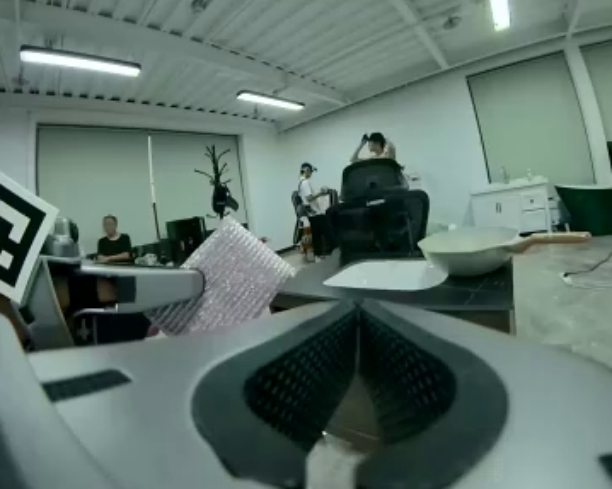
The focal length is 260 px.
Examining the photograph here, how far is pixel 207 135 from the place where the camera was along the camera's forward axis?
4544mm

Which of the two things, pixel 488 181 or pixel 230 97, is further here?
pixel 230 97

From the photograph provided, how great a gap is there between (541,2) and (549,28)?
0.637 m

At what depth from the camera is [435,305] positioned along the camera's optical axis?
0.553 m

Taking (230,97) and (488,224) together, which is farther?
(230,97)

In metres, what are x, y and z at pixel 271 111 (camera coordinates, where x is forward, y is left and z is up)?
(4.699, 0.771, 2.590)

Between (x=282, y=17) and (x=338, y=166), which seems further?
(x=338, y=166)

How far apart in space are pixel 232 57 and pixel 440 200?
354.7 cm

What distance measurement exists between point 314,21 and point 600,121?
3936 mm

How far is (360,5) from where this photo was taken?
5.780 feet

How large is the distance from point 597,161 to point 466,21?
2.613m

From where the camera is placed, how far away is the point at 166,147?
408.7cm

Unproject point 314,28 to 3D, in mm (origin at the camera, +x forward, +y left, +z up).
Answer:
(2131, 17, 2278)

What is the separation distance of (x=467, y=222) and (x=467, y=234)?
3.189m

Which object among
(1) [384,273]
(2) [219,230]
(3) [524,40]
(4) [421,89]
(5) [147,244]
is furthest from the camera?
(5) [147,244]

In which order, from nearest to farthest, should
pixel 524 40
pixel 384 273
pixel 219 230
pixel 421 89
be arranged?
pixel 219 230 → pixel 384 273 → pixel 524 40 → pixel 421 89

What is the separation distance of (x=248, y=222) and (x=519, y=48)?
5.629m

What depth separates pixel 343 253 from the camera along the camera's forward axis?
1.292 m

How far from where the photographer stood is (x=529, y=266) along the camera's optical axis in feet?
6.439

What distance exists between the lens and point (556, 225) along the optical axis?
2355mm

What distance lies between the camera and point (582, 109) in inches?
71.72

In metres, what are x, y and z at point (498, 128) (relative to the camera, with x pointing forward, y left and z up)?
(2.720, -2.732, 1.558)

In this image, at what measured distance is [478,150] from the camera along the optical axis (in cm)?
299.2
